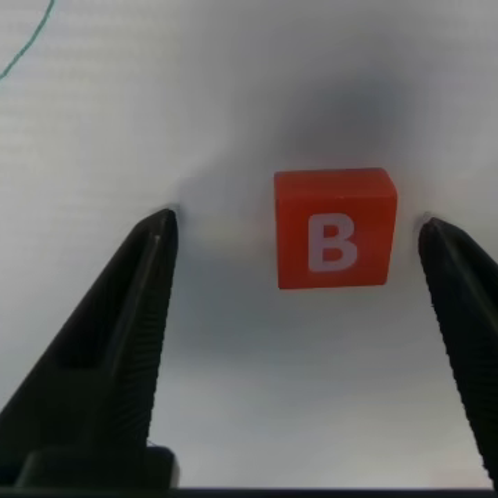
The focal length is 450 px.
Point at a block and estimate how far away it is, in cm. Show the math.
Pixel: (334, 205)
Edge pixels: (275, 230), (393, 226)
Span in pixels = √((393 − 275)² + (230 − 226)²) = 118 px
Real span ≈ 2.9 cm
Distance from the camera = focal length × real span / span in pixels = 450 × 2.9 / 118 = 11.1 cm
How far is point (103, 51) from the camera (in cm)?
10.4
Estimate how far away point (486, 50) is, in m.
0.105
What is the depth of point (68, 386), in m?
0.073
